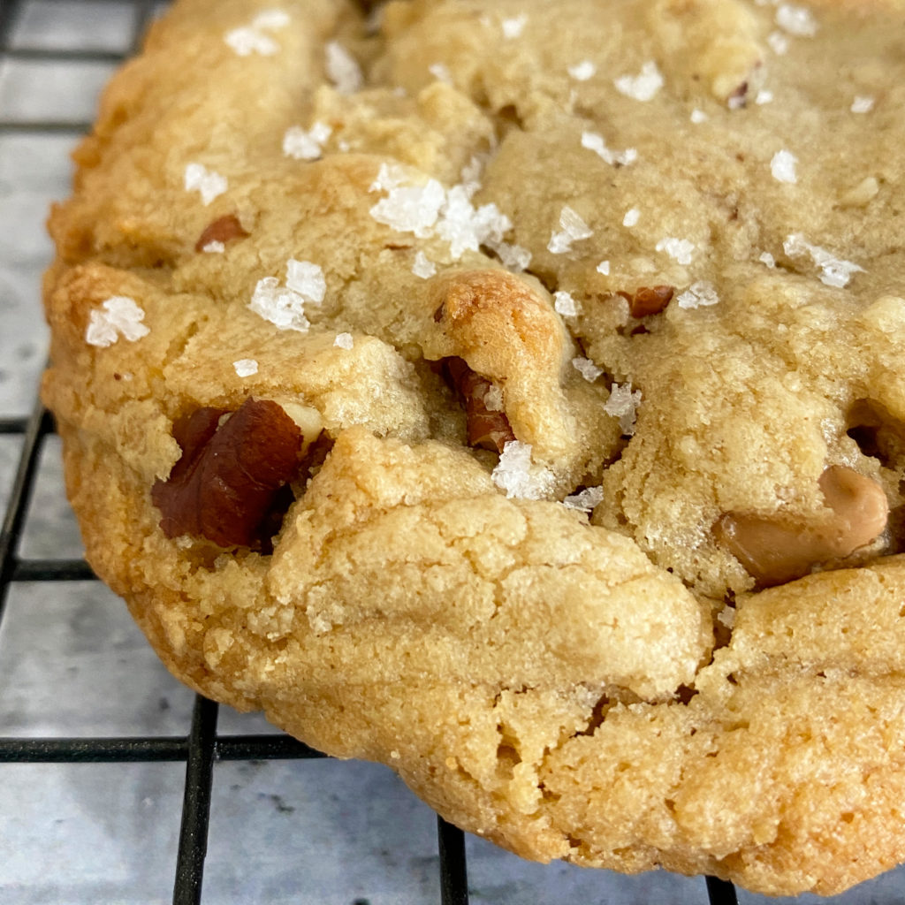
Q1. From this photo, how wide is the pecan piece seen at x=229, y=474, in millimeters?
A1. 11 millimeters

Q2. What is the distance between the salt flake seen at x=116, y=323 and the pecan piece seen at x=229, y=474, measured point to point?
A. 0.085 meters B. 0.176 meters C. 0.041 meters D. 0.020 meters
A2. D

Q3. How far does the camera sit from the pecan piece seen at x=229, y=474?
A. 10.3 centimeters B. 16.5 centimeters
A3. A

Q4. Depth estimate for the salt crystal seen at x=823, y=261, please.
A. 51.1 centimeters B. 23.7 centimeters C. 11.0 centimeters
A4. C

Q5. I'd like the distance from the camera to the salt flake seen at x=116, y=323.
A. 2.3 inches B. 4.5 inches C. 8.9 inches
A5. B

